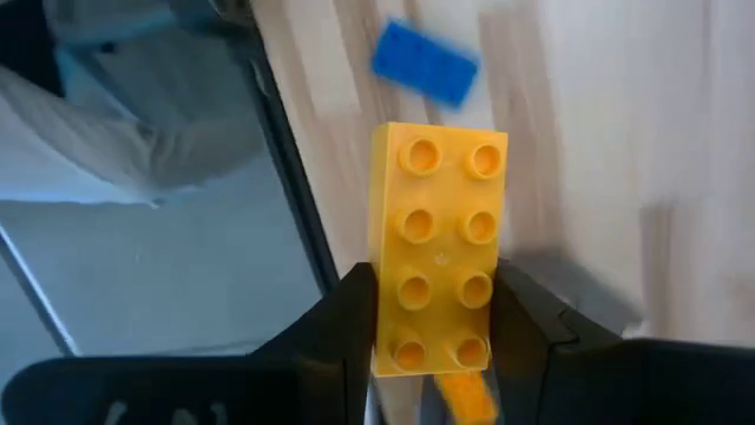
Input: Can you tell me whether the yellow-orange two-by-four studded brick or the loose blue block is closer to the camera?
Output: the yellow-orange two-by-four studded brick
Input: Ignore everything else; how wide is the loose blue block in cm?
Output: around 3.4 centimetres
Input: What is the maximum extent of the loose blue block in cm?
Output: around 6.7 centimetres
